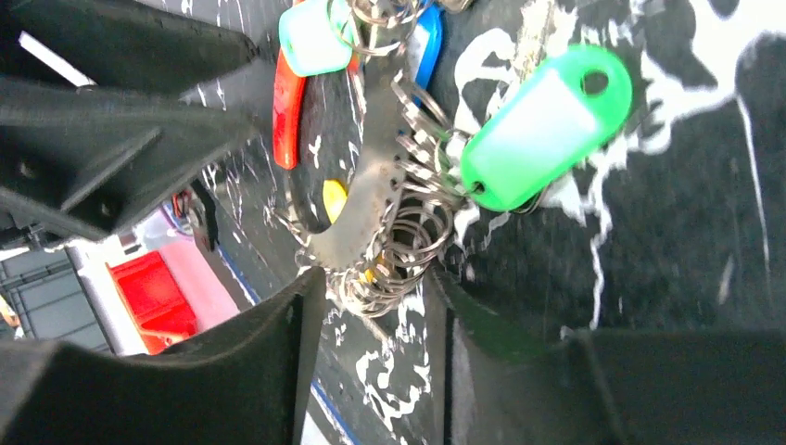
Seen from in front of a backlit sign showing this photo, does the green key near (564, 116) appear to the left or right of the teal tag near (318, 55)?
1: left 2: right
Answer: 2: right
Would the green key near (564, 116) need a longer hook than the teal tag near (318, 55) to pull it in to the camera?
1: no 2: yes
Answer: 1: no
In which direction, left or right, would the green key near (564, 116) travel across the frame if it were taken away from the middle?
1: left 2: right
Answer: 2: right
